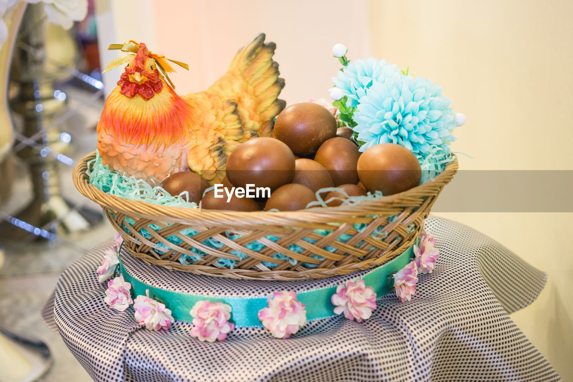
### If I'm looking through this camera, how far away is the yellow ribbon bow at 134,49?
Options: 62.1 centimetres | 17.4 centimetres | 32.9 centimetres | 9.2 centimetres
62.1 centimetres

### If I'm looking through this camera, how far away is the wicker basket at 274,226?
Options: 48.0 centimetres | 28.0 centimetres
48.0 centimetres

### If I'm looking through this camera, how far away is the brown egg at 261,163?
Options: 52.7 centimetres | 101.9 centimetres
52.7 centimetres

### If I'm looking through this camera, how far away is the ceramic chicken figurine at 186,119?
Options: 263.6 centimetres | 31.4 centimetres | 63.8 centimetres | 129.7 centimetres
63.8 centimetres

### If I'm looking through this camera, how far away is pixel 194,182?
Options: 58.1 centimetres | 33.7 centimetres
58.1 centimetres

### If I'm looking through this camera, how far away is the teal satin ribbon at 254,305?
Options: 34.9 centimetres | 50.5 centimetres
50.5 centimetres

